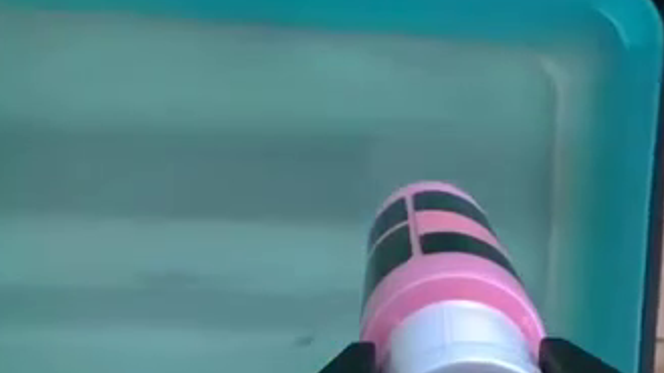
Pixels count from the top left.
the pink paint bottle at (449, 333) / the spot at (85, 204) distance: 20.3 centimeters.
camera-to-green tray at (49, 71) distance: 26.1 centimeters.
the pink paint bottle at (449, 333) observed depth: 9.0 centimeters.
Euclidean distance the green tray at (49, 71) to the spot at (89, 162): 3.6 centimeters.
camera depth of the spot at (136, 146): 26.2 centimeters.
estimated depth of the spot at (19, 317): 25.9 centimeters.
depth excess of the spot at (57, 200) over the spot at (501, 359): 17.7 centimeters.
the spot at (85, 204) camera depth: 26.1 centimeters.
